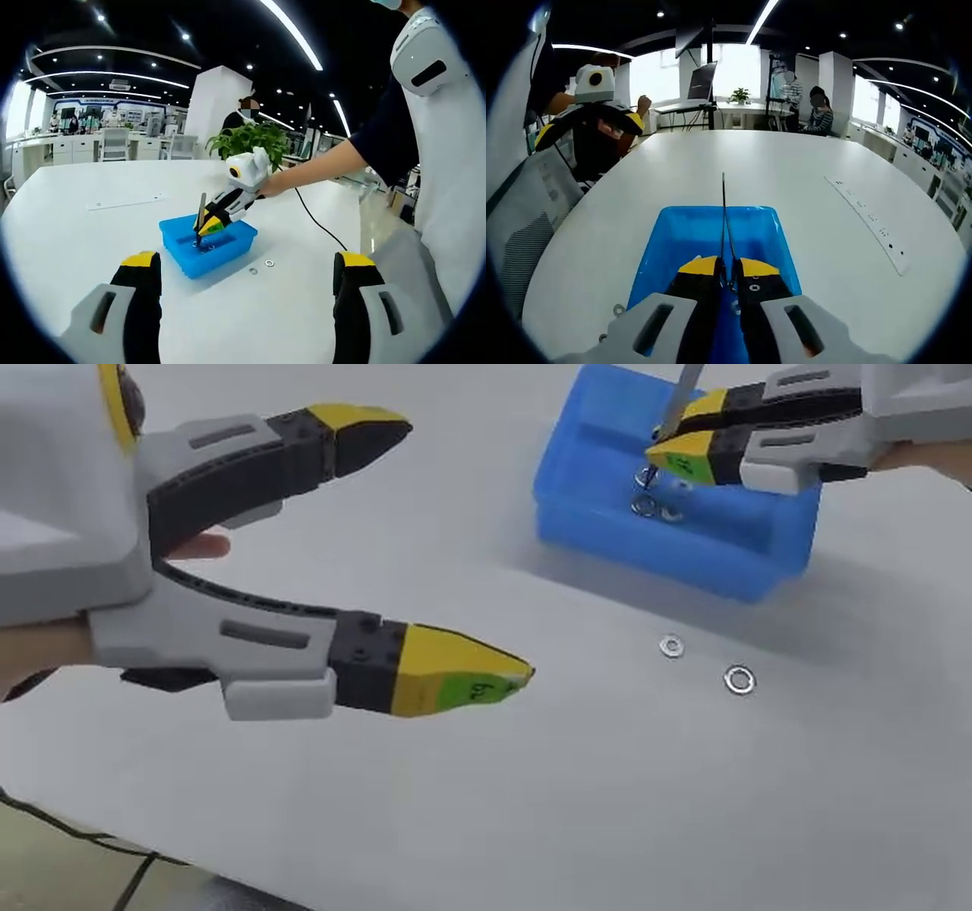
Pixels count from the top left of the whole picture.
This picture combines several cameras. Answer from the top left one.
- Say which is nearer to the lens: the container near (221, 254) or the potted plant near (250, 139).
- Looks like the container.
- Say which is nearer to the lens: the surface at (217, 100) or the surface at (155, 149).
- Looks like the surface at (155, 149).
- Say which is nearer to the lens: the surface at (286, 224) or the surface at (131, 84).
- Looks like the surface at (286, 224).
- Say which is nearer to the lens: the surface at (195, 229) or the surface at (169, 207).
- Looks like the surface at (195, 229).
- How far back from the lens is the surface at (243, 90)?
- About 347.3 centimeters from the camera.
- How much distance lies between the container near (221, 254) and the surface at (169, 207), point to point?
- The distance is about 26.1 centimeters.
